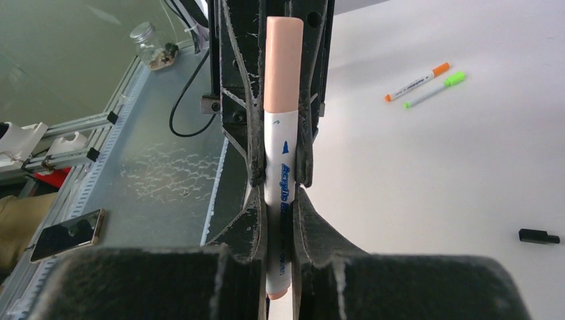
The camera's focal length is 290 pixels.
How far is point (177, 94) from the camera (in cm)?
75.1
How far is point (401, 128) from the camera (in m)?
0.47
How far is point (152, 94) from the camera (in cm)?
79.6
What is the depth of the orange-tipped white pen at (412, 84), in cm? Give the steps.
True size ≈ 12.5 cm
Edges: (385, 100), (449, 64)
Size in pixels = √((449 − 385)² + (100 − 64)²) = 73 px
Distance = focal length × true size / size in pixels = 290 × 12.5 / 73 = 49.7 cm
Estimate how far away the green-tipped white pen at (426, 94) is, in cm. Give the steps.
True size ≈ 10.9 cm
Edges: (405, 107), (464, 74)
Size in pixels = √((464 − 405)² + (107 − 74)²) = 68 px
Distance = focal length × true size / size in pixels = 290 × 10.9 / 68 = 46.5 cm
